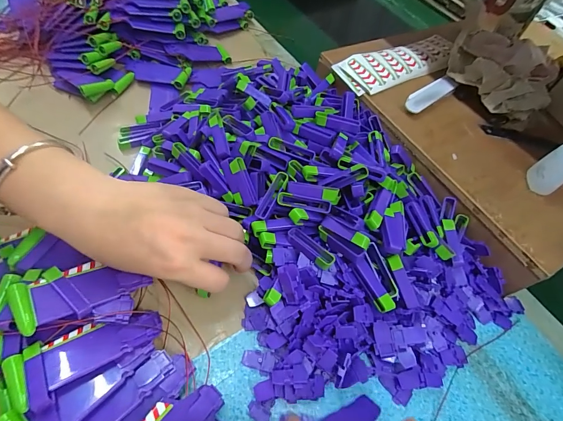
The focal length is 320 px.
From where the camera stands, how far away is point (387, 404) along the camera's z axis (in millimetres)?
259

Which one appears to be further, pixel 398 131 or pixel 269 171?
pixel 398 131

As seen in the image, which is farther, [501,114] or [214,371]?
[501,114]

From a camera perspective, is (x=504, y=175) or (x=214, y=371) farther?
(x=504, y=175)

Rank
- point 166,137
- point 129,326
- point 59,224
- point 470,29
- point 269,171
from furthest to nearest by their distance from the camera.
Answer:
point 470,29, point 166,137, point 269,171, point 129,326, point 59,224

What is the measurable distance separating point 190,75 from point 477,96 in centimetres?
36.2

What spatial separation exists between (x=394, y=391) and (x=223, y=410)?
13.7 cm

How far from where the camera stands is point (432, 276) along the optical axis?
286 millimetres

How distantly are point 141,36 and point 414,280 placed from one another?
438 mm

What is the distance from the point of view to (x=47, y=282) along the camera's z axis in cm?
23.6

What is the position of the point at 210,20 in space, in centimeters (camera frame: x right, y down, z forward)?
(-10.8, -28.9, 48.9)

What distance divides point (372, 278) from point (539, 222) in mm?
181

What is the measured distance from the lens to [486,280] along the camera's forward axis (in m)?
0.311

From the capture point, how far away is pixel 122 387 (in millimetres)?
228

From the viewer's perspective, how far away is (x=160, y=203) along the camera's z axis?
232mm

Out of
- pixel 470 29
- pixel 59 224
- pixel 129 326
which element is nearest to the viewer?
pixel 59 224

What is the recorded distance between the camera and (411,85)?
398 mm

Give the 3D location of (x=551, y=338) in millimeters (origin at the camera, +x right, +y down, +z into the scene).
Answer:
(257, 122, 306)

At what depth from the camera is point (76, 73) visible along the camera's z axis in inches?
15.36

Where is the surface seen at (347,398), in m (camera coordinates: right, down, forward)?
(0.053, 0.151, 0.258)

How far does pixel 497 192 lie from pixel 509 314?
0.119 meters

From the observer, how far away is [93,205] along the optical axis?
215mm
